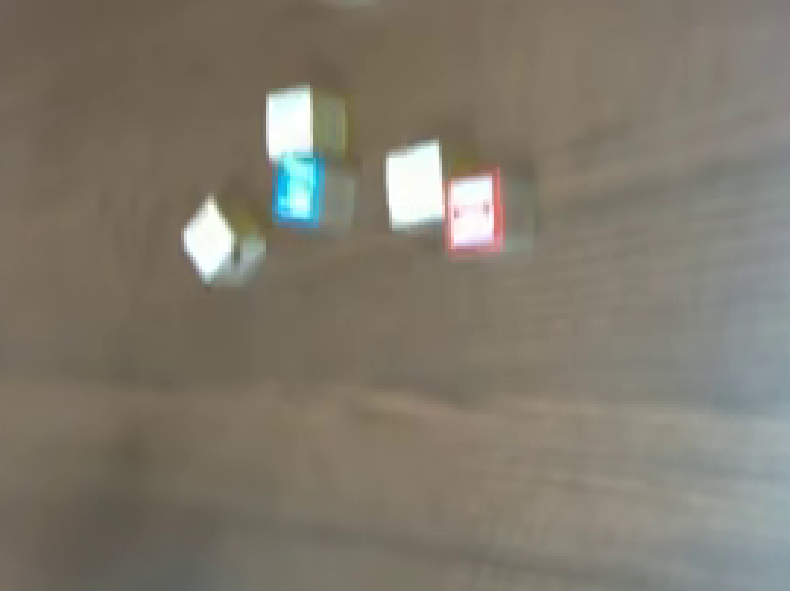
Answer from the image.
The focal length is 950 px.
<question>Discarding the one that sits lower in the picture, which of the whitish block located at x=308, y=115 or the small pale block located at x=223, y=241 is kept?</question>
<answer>The whitish block.</answer>
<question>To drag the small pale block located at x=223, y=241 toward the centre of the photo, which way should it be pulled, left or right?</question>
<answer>Right.</answer>
